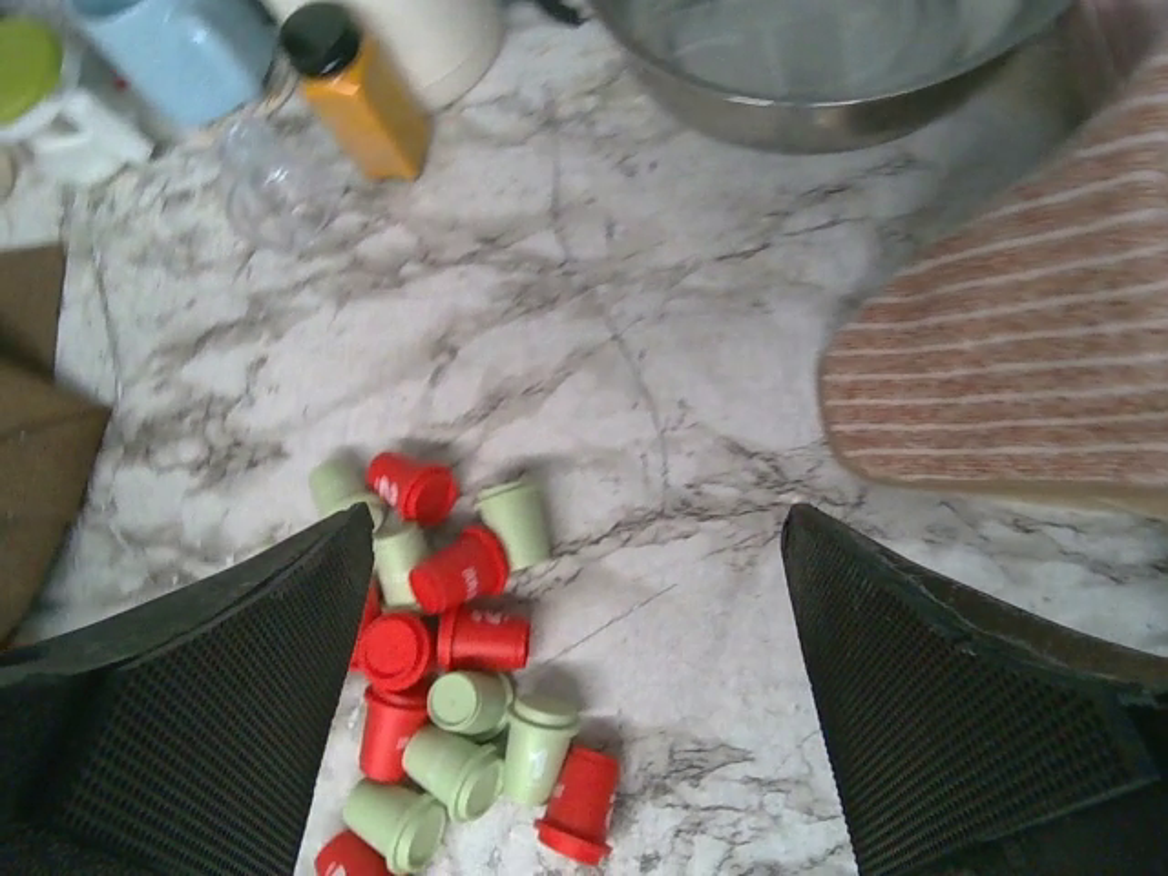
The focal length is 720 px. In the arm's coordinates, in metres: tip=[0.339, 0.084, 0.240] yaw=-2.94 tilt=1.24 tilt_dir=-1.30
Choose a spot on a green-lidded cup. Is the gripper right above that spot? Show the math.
Green-lidded cup: at (398, 820)
Going straight down, the gripper lands at: (671, 634)
Offset right in the image ≈ -0.126 m
Offset up in the image ≈ -0.083 m
Image right, in the arm's axes = (cos(yaw), sin(yaw)) = (cos(-2.94), sin(-2.94)) = (-0.980, -0.200)
Image up, in the arm's axes = (-sin(yaw), cos(yaw)) = (0.200, -0.980)
Move = offset right × image right + offset up × image up = -0.126 × (-0.980, -0.200) + (-0.083) × (0.200, -0.980) = (0.107, 0.107) m
Goal = tip + move = (0.339, 0.084) + (0.107, 0.107) = (0.446, 0.191) m
Length of the move = √(0.107² + 0.107²) = 0.151 m
Lined up (within 0.02 m)? 0.151 ≥ 0.02, so no
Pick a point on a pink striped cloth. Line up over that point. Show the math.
Pink striped cloth: at (1004, 373)
Going straight down, the gripper lands at: (671, 634)
Offset right in the image ≈ 0.153 m
Offset up in the image ≈ 0.097 m
Image right, in the arm's axes = (cos(yaw), sin(yaw)) = (cos(-2.94), sin(-2.94)) = (-0.980, -0.200)
Image up, in the arm's axes = (-sin(yaw), cos(yaw)) = (0.200, -0.980)
Move = offset right × image right + offset up × image up = 0.153 × (-0.980, -0.200) + 0.097 × (0.200, -0.980) = (-0.131, -0.126) m
Goal = tip + move = (0.339, 0.084) + (-0.131, -0.126) = (0.208, -0.042) m
Length of the move = √((-0.131)² + (-0.126)²) = 0.182 m
Lined up to begin with (within 0.02 m)? 0.182 ≥ 0.02, so no
